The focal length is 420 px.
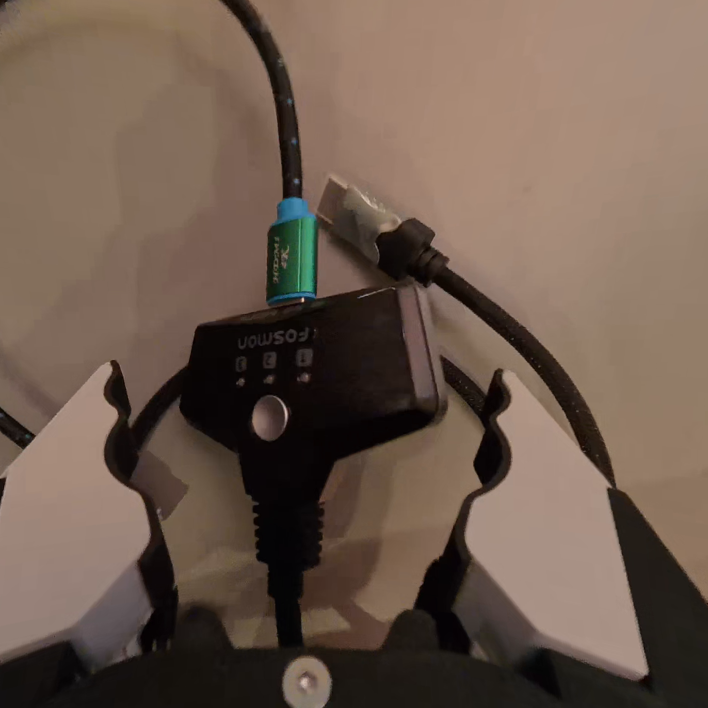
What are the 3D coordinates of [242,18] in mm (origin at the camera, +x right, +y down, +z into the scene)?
(-45, -126, 170)

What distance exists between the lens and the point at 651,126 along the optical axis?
0.193 m

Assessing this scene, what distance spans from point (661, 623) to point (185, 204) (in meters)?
0.196

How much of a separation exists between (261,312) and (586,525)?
4.16 inches

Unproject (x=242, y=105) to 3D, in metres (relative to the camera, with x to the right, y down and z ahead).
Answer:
(-0.049, -0.104, 0.185)

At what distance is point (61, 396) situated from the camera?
16.9cm

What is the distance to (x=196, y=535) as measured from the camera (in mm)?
167

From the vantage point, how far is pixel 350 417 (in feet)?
0.365

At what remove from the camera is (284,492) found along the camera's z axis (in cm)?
11.8

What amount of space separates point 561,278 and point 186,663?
0.187 meters

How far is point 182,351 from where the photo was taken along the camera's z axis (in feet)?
0.572

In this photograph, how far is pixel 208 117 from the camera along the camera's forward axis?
0.184m

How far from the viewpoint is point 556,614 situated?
61 mm

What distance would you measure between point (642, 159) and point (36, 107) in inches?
10.04

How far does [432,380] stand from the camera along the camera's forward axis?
0.353ft

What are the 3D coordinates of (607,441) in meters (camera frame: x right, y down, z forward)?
(0.102, 0.038, 0.181)
